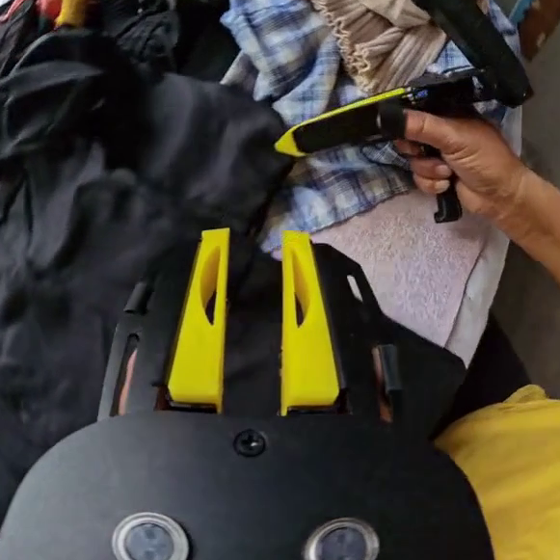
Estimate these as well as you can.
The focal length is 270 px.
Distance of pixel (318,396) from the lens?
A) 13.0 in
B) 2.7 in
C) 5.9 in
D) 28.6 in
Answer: B) 2.7 in
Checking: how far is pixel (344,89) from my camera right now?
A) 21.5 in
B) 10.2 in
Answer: B) 10.2 in
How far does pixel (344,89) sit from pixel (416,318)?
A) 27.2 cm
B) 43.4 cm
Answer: A) 27.2 cm
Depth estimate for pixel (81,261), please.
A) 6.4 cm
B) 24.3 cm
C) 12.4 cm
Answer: B) 24.3 cm
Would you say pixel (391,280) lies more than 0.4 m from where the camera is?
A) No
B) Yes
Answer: A) No
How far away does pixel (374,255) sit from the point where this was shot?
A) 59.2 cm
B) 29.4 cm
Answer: B) 29.4 cm
